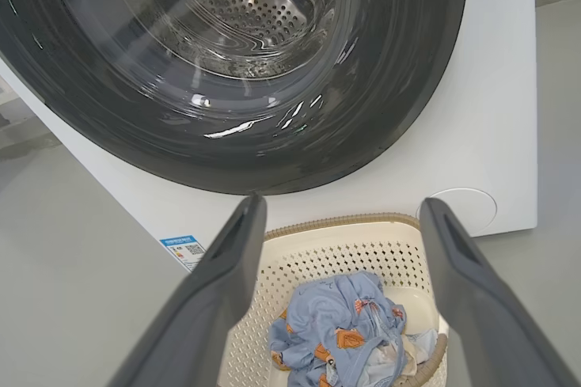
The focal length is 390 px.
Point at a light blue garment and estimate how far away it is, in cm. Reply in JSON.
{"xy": [339, 301], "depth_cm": 49.7}
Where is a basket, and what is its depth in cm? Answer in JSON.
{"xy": [371, 242], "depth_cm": 51.7}
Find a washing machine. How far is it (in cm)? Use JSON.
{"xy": [252, 19], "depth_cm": 43.9}
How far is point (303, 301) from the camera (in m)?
0.519
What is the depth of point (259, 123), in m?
0.436
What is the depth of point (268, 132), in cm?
43.1
